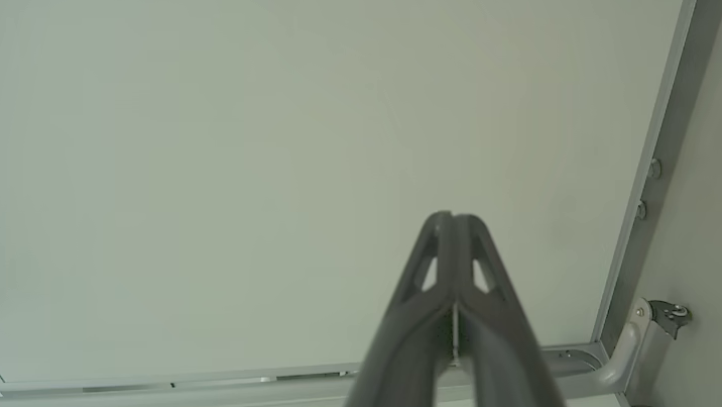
What's the length of the vector from the spot at (648, 64) to the spot at (486, 57) (cm)? Return JSON.
Answer:
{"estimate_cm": 23.8}
Can you tell me which is farther away, the spot at (486, 57) or the spot at (598, 257)? Return JSON.
Answer:
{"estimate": "spot at (598, 257)"}
The spot at (648, 64) is it farther from camera than the spot at (538, 213)? Return JSON.
Answer:
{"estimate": false}
Would you say the spot at (366, 292) or the spot at (702, 163) is farther from the camera? Return JSON.
Answer:
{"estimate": "spot at (366, 292)"}
How far does the spot at (114, 297) lie from the point of view of this shot (cm)? Return JSON.
Answer:
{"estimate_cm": 92.7}
